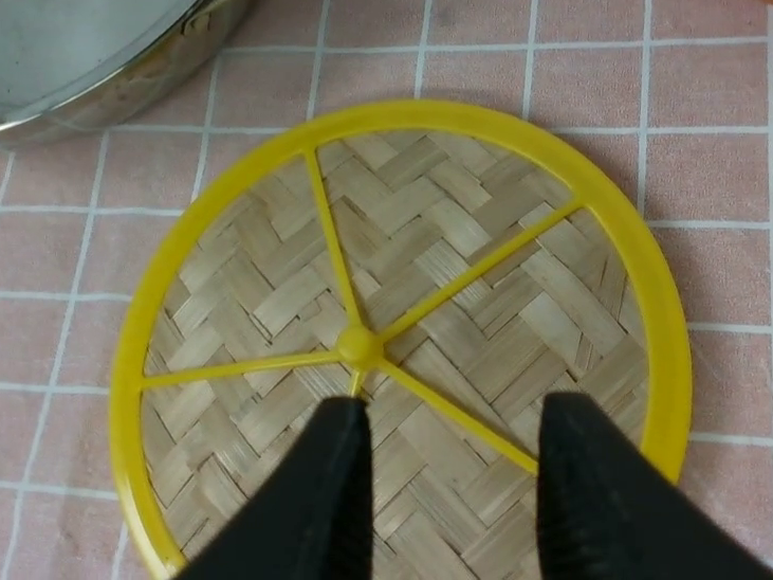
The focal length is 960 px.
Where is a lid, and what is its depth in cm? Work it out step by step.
Location: (409, 264)
Endpoints: (118, 340), (688, 340)
Span in pixels = 688 − 118 = 570 px
Physical span ≈ 22.3 cm
Distance from the camera = focal length × physical span / span in pixels = 960 × 22.3 / 570 = 37.6 cm
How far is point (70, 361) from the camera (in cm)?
41.0
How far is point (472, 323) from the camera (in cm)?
34.8
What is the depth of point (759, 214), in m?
0.36
